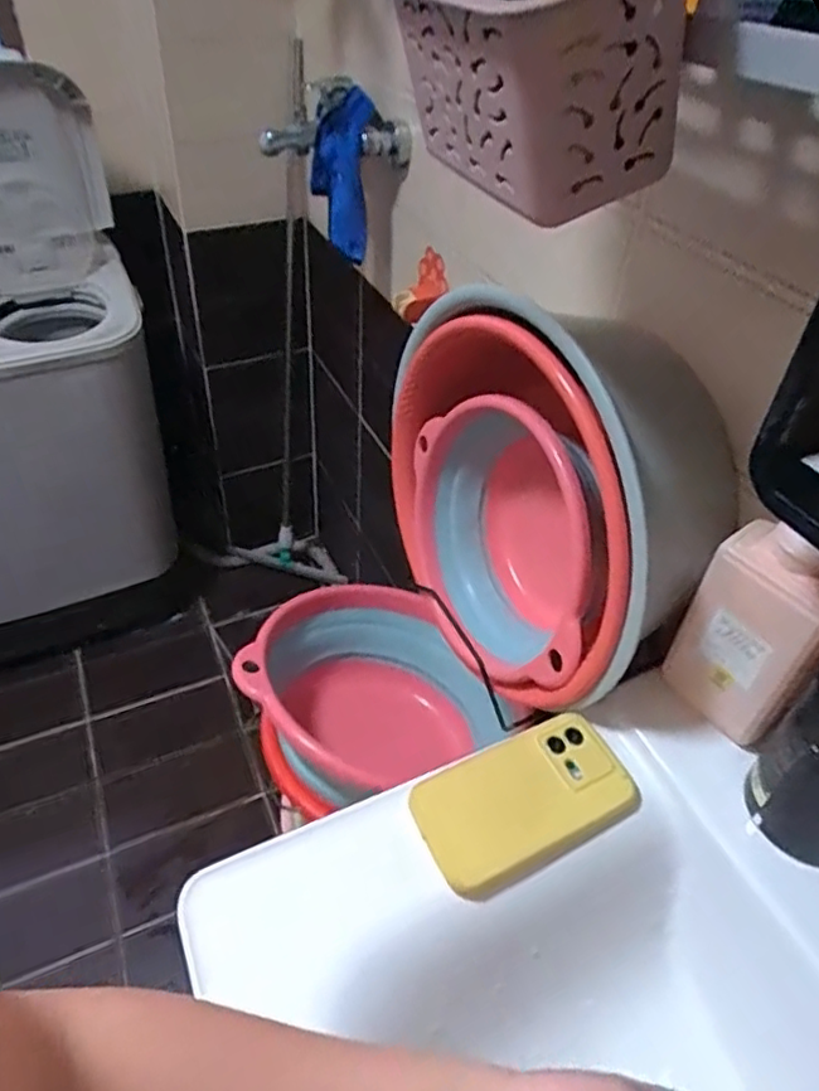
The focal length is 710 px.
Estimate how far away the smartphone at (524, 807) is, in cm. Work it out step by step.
Edge pixels: (431, 857), (617, 756)
Physical size across the view ≈ 16.5 cm
Apparent size = √((617 - 431)² + (857 - 756)²) = 212 px
Depth = focal length × physical size / apparent size = 710 × 16.5 / 212 = 55.3 cm
